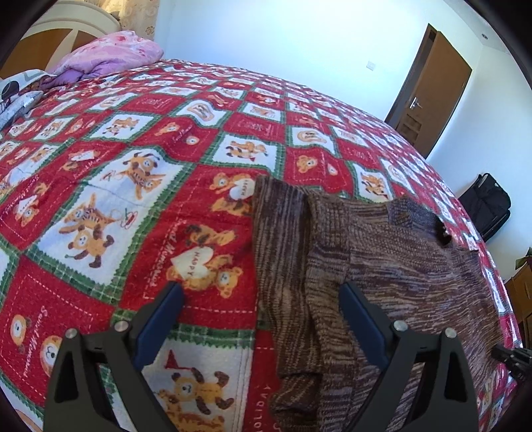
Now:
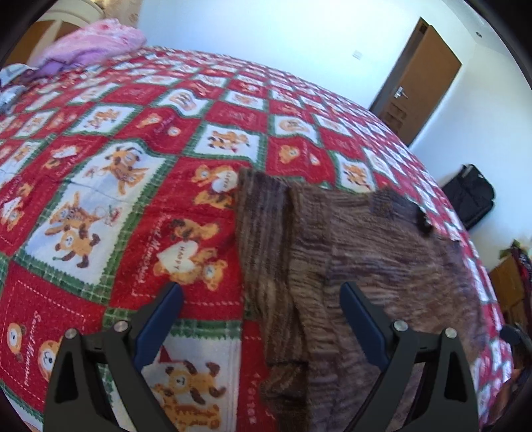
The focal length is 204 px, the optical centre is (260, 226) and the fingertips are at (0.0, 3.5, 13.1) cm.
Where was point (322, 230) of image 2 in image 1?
[340, 238]
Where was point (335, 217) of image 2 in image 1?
[353, 225]
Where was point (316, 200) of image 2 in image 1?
[334, 208]
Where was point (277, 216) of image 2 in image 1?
[295, 223]
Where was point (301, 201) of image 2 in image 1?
[319, 208]
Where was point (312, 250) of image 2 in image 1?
[329, 258]
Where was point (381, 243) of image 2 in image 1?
[400, 252]
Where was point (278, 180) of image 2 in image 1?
[296, 188]
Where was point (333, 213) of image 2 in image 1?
[351, 221]
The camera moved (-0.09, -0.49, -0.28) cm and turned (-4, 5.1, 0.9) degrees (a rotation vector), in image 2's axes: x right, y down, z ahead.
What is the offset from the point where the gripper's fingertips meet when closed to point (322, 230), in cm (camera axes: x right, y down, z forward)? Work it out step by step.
Same point in image 1: (340, 238)
Lens distortion: small
With the camera's turn undone = (340, 238) rotated by (4, -5.1, -0.9) degrees = (320, 223)
Parallax in y = 223 − 230 = -7 px, too small to triangulate
Depth ≈ 14.3 cm
Right of the camera ≈ 4.5 cm
Down from the camera ≈ 0.3 cm
From the fingertips = (right, down, depth) − fingertips = (4.5, 0.3, 14.3) − (0.0, 3.5, 13.1) = (4.5, -3.2, 1.2) cm
Between the fingers? no
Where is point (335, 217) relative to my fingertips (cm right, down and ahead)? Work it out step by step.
Same point in image 1: (353, 225)
Lens distortion: small
With the camera's turn undone = (353, 225) rotated by (4, -5.1, -0.9) degrees = (332, 210)
Parallax in y = 210 − 217 = -7 px, too small to triangulate
Depth ≈ 16.3 cm
Right of the camera ≈ 6.3 cm
Down from the camera ≈ -0.8 cm
From the fingertips = (right, down, depth) − fingertips = (6.3, -0.8, 16.3) − (0.0, 3.5, 13.1) = (6.3, -4.3, 3.2) cm
Between the fingers? no
